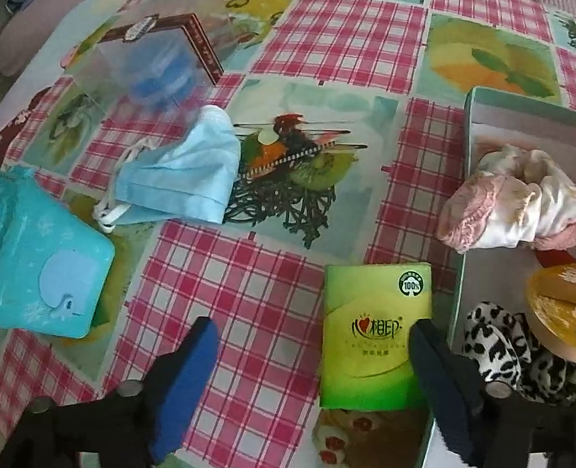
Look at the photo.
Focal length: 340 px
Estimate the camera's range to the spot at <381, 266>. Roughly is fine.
5 inches

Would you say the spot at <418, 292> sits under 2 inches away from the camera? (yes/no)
No

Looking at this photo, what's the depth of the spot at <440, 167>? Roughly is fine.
7 inches

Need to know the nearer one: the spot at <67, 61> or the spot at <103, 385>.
The spot at <103, 385>

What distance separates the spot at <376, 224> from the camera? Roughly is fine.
7 inches

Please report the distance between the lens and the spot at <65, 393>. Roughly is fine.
7 inches

